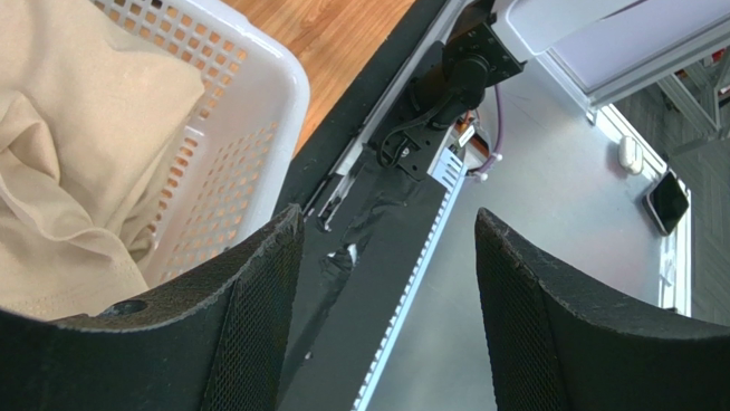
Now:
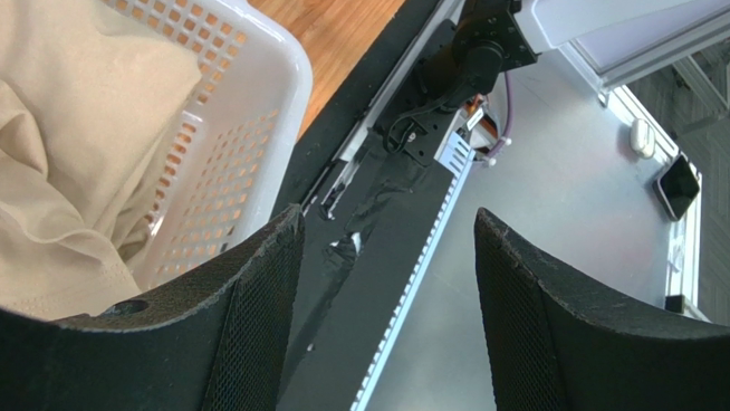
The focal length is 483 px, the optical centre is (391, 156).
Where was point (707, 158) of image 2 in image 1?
[699, 179]
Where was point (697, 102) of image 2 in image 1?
[686, 124]
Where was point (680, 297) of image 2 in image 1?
[673, 309]
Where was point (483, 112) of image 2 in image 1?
[474, 129]
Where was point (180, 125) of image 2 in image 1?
[183, 139]
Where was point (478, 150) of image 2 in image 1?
[471, 169]
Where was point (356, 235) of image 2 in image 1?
[352, 246]
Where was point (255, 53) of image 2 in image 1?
[255, 69]
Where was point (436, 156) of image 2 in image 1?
[430, 171]
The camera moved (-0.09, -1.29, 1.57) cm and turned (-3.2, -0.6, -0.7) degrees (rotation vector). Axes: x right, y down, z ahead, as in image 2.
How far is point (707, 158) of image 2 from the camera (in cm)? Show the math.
Match in image 1: (699, 179)
Lens distortion: small
Without the rotation = (699, 179) rotated by (3.2, 0.6, 0.7) degrees = (706, 156)
Shift in y = 156 − 158 = -2 px, too small to triangulate
Estimated depth ≈ 305.1 cm
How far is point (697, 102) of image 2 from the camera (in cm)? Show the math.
Match in image 1: (686, 124)
Lens distortion: small
Without the rotation = (686, 124) rotated by (3.2, 0.6, 0.7) degrees = (695, 100)
Shift in x = 695 − 697 = -2 px, too small to triangulate
Estimated depth ≈ 315.1 cm
